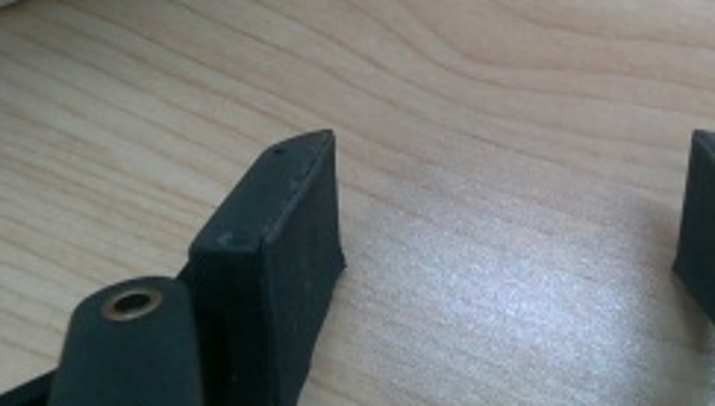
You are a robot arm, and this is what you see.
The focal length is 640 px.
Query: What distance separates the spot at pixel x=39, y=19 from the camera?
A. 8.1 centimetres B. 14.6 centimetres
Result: B. 14.6 centimetres
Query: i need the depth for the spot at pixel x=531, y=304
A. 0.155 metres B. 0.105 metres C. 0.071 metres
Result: B. 0.105 metres
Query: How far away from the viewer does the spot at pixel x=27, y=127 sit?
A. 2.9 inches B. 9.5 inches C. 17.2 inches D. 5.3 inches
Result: D. 5.3 inches
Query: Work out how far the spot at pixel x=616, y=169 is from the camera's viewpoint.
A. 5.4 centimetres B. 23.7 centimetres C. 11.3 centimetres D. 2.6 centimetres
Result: C. 11.3 centimetres
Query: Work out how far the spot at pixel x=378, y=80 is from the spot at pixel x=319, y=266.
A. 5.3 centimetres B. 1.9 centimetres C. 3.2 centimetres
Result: A. 5.3 centimetres
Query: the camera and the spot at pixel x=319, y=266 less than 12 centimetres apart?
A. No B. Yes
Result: B. Yes
